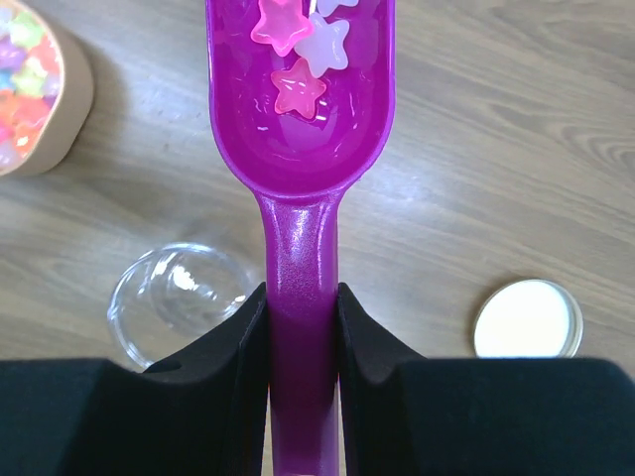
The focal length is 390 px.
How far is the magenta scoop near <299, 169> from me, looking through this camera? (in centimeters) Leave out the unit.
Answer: 11.6
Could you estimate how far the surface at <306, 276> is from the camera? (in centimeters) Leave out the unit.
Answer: 11.6
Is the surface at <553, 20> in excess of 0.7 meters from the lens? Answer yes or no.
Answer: No
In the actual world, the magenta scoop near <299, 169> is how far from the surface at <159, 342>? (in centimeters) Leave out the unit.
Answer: 22.5
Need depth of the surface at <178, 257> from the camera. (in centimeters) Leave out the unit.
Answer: 27.6
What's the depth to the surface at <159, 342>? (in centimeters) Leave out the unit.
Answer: 28.5
